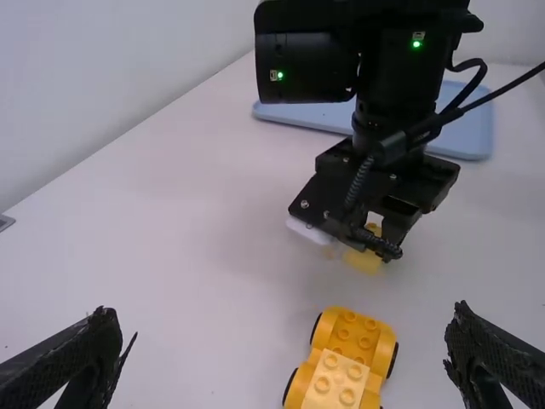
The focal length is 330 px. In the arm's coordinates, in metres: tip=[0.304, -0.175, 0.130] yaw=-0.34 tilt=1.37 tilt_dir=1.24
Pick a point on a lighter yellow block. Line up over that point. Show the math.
Lighter yellow block: at (334, 382)
Where the gripper would land: below the image
Gap right in the image ≈ 0.022 m
Gap up in the image ≈ 0.042 m
Image right, in the arm's axes = (cos(yaw), sin(yaw)) = (cos(-0.34), sin(-0.34)) = (0.943, -0.333)
Image up, in the arm's axes = (-sin(yaw), cos(yaw)) = (0.333, 0.943)
Move = gap right * image right + gap up * image up = 0.022 * (0.943, -0.333) + 0.042 * (0.333, 0.943) = (0.035, 0.032) m
Goal = tip + move = (0.304, -0.175) + (0.035, 0.032) = (0.339, -0.143) m
Length of the move = sqrt(0.035^2 + 0.032^2) = 0.047 m
Lined up already (within 0.02 m)? 0.047 >= 0.02, so no
